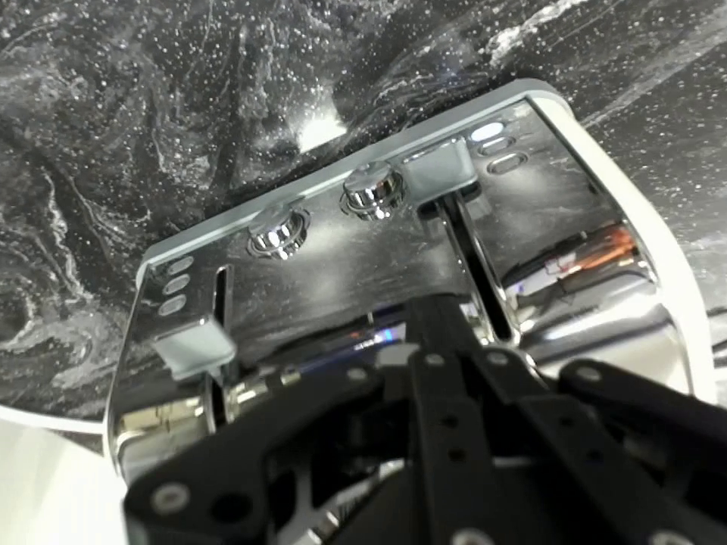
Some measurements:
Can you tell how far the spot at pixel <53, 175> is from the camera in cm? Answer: about 30.8 cm
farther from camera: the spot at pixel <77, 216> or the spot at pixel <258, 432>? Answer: the spot at pixel <77, 216>
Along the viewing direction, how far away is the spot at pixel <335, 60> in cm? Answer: about 28.8 cm
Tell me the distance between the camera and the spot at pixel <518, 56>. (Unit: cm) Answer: about 30.1 cm
